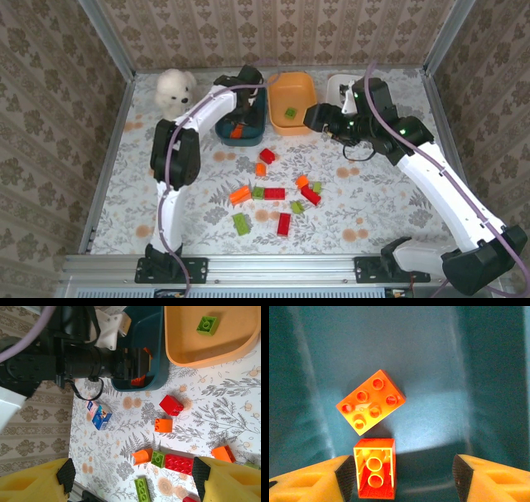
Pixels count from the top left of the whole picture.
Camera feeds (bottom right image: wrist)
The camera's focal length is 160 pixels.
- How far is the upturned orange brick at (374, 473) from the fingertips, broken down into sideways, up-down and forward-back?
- left by 0.024 m, then down by 0.038 m, then forward by 0.025 m
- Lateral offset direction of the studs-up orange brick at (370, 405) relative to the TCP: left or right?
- left
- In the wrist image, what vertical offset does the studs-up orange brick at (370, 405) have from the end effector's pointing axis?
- up by 0.016 m
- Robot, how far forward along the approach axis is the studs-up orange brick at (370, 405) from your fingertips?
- 0.043 m
